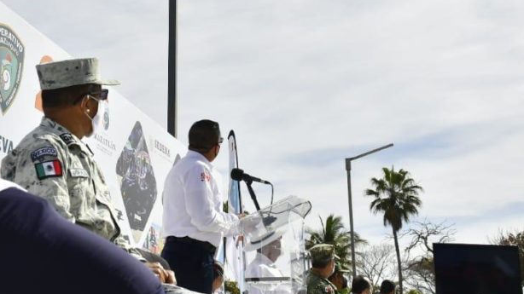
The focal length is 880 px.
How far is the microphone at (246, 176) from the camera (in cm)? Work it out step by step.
Edges: (230, 170), (270, 184)
Actual size across the line of sight ≈ 32.4 cm
Size in pixels = √((270 - 230)² + (184 - 170)²) = 42 px
Depth = focal length · actual size / size in pixels = 880 · 32.4 / 42 = 678.9 cm
